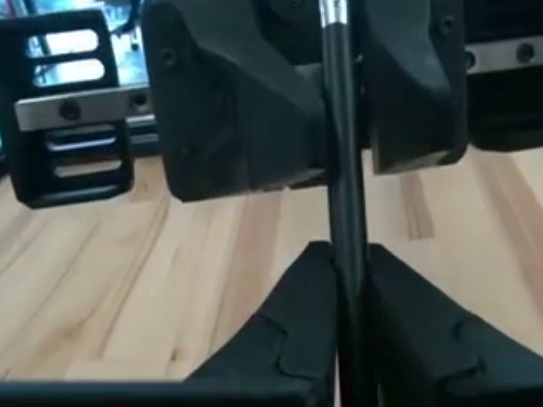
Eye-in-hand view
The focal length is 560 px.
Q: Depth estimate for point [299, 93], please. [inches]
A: Its depth is about 3.9 inches.
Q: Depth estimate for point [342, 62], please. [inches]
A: Its depth is about 3.9 inches.
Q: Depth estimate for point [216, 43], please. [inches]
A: Its depth is about 5.1 inches.
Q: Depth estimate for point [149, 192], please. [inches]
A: Its depth is about 23.4 inches.
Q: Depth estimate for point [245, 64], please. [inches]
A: Its depth is about 4.5 inches.
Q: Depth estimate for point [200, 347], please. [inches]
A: Its depth is about 15.1 inches.
